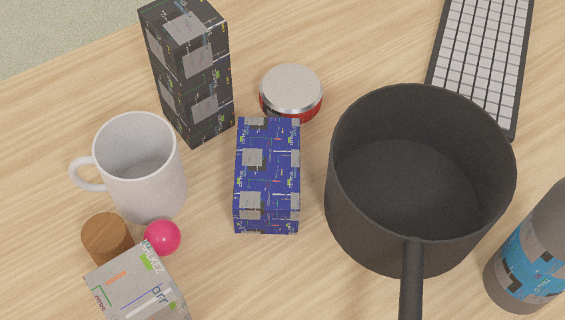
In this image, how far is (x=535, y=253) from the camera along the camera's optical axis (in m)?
0.56

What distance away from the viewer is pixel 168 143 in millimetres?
699

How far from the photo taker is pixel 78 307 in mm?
661

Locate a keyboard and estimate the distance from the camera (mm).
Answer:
[484,55], 843 mm

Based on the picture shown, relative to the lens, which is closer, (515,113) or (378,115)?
(378,115)

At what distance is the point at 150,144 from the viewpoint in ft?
2.37

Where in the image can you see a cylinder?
[106, 237]

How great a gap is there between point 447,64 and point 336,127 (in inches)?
10.48

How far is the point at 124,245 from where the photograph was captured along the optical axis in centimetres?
65.2

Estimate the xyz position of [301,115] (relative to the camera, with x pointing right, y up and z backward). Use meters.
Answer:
(0.025, 0.058, -0.772)

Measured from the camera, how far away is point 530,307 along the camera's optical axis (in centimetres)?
64.6

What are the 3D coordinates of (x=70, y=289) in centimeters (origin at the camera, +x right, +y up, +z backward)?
(-23.9, -14.6, -67.1)

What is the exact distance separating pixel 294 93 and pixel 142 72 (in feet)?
0.73

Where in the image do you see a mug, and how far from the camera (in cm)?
[136, 157], 74.0 cm

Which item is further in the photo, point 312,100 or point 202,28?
point 312,100

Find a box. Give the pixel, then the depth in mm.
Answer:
(190, 67), 643 mm

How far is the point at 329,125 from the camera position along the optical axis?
795 millimetres

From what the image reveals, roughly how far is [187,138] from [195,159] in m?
0.03

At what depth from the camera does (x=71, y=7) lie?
6.852ft

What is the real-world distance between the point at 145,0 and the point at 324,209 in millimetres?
1616

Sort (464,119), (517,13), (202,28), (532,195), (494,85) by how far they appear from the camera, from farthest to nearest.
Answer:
(517,13), (494,85), (532,195), (464,119), (202,28)
